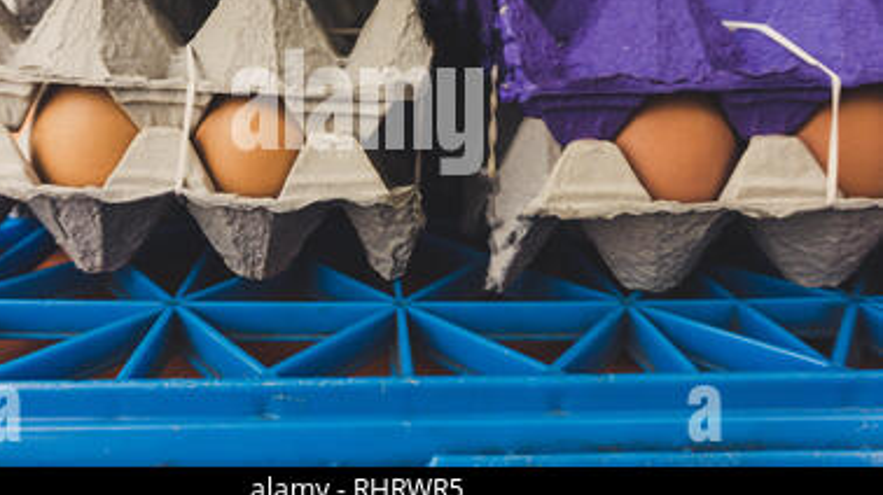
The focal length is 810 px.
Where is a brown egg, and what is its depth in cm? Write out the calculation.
Location: (680, 148)
Opposite edges: (634, 117), (727, 178)
Size in pixels = sqrt((727 - 634)**2 + (178 - 117)**2) = 111 px
Real size ~ 4.4 cm
Distance from the camera = focal length * real size / size in pixels = 810 * 4.4 / 111 = 32.1 cm
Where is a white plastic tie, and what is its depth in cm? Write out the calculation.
Location: (835, 94)
Opposite edges: (765, 24), (837, 199)
Size in pixels = sqrt((837 - 765)**2 + (199 - 24)**2) = 189 px
Real size ~ 7.4 cm
Distance from the camera = focal length * real size / size in pixels = 810 * 7.4 / 189 = 31.7 cm
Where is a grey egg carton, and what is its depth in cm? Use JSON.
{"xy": [145, 43], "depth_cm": 32.7}
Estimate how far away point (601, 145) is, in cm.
31.9
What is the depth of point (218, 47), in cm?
32.6
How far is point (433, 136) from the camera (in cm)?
36.9
